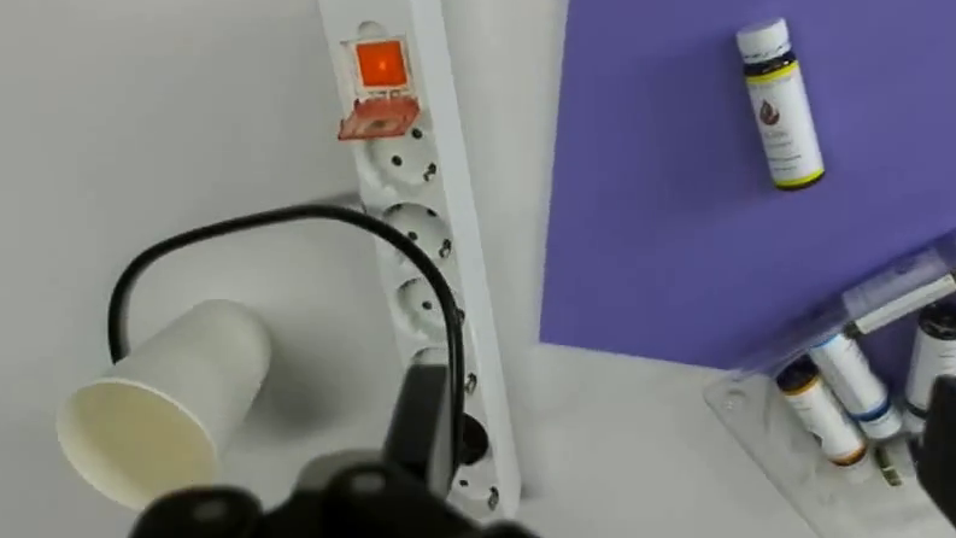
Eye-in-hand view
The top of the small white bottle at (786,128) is 2.6 cm above the tabletop.
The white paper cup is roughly 7.5 cm across.
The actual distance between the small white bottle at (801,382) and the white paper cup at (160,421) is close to 35.4 cm.
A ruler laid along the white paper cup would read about 12.4 cm.
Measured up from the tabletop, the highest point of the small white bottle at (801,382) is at 2.9 cm.
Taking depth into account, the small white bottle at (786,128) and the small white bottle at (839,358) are 13.0 cm apart.
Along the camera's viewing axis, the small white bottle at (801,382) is 47.5 cm out.
